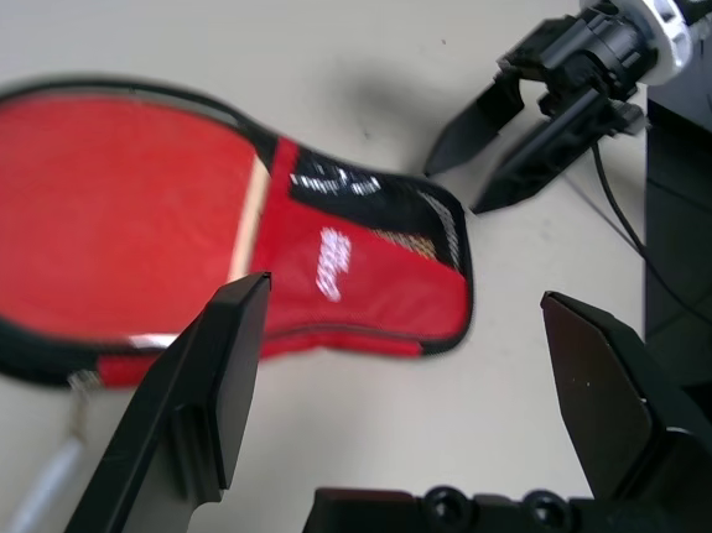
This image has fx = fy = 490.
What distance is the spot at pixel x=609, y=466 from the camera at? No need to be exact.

It's about 9 centimetres away.

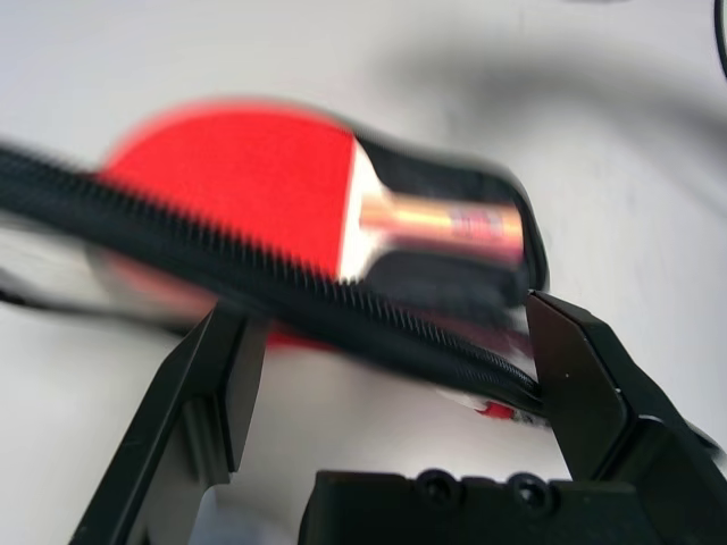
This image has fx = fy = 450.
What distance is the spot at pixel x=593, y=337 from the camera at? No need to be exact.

It's about 10 centimetres away.

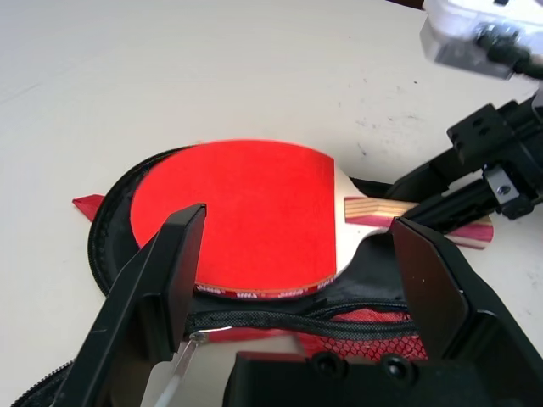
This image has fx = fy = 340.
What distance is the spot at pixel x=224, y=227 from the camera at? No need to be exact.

It's about 22 centimetres away.

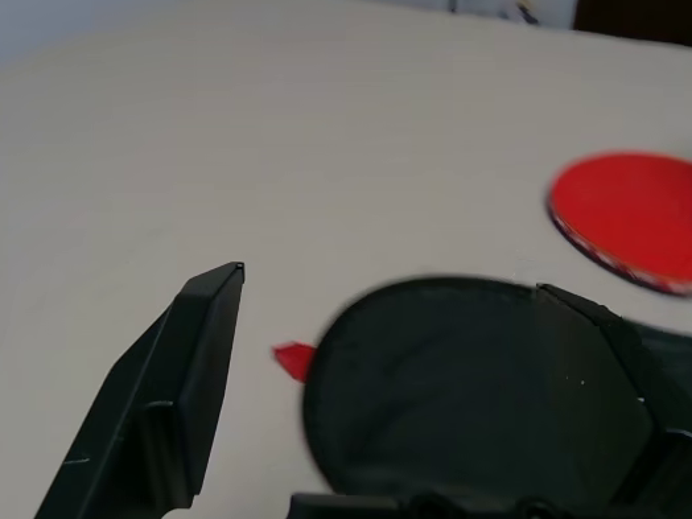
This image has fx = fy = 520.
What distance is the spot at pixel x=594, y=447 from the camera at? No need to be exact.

It's about 10 centimetres away.

